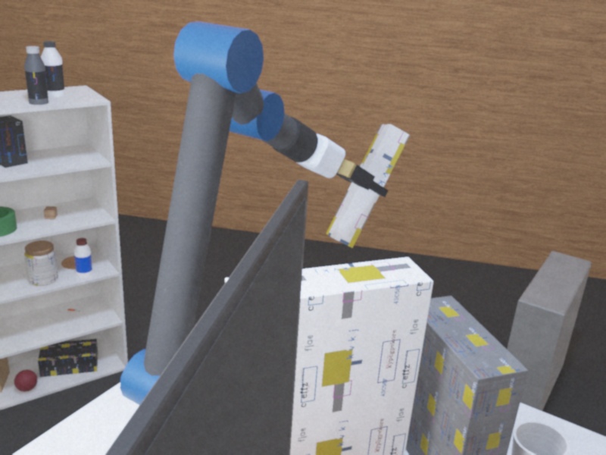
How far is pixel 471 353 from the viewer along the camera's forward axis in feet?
2.318

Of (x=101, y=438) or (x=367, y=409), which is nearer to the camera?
(x=367, y=409)

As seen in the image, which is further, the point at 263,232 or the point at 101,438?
the point at 101,438

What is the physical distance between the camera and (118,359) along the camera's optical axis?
6.950ft

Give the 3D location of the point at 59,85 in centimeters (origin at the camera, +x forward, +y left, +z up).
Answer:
(172.7, 66.3, 38.7)

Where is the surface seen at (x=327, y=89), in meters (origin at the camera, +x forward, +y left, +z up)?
(2.757, -0.107, 0.598)

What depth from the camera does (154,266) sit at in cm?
272.7

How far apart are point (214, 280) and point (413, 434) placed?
1906 millimetres

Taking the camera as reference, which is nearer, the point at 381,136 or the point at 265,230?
the point at 265,230

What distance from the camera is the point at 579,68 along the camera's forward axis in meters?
2.539

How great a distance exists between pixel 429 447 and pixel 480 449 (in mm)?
82

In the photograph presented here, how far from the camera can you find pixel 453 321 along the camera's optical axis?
0.763m

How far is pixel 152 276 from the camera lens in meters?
2.649

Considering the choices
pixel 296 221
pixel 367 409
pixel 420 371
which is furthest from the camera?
pixel 420 371

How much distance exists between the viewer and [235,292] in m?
0.295

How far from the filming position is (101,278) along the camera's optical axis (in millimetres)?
1905

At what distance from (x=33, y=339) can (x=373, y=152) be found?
4.436 ft

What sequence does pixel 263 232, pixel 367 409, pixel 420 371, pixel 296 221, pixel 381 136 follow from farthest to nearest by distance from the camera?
pixel 381 136
pixel 420 371
pixel 367 409
pixel 296 221
pixel 263 232

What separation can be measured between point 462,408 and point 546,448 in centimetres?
17.6

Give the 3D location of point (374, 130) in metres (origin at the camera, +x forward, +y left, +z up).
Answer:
(2.792, -0.315, 0.425)

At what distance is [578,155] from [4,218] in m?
2.208

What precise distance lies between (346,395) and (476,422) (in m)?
0.146

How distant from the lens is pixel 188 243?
2.142ft
